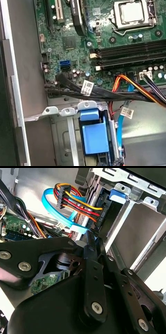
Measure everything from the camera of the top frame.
Prompt: The grey cage at pixel <64, 112> vs the motherboard at pixel <131, 34>: is the first one farther from the camera? (yes/no)
Response: No.

Prompt: Which one is less deep in the scene, the point at <161, 139> or the disk at pixel <91, 138>?
Response: The disk at pixel <91, 138>.

Prompt: what is distance of the point at <86, 33> to the camera
Response: 12.0 in.

Prompt: the depth at the point at <130, 46>?
Response: 12.0 in.

Prompt: Distance of the point at <135, 41> from the lens?
Response: 12.1 in.

Prompt: Estimate, in the real 3D scene, the distance from the grey cage at pixel <64, 112> to the disk at pixel <91, 138>.
Response: 1.4 in.

Prompt: How much distance separates the camera from the point at <159, 125>?
Response: 12.3 in.

